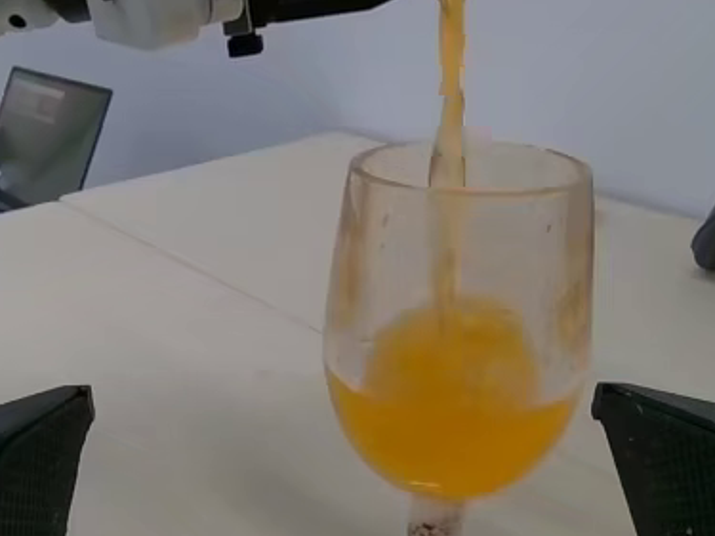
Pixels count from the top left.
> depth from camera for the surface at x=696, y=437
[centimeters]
about 8.4 centimeters
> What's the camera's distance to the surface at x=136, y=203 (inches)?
about 28.4 inches
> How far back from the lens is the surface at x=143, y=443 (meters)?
about 0.360 meters
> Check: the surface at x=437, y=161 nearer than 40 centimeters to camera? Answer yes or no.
yes
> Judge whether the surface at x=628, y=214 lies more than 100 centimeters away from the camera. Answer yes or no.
no
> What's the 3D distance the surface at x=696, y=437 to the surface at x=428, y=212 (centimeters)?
about 8.9 centimeters
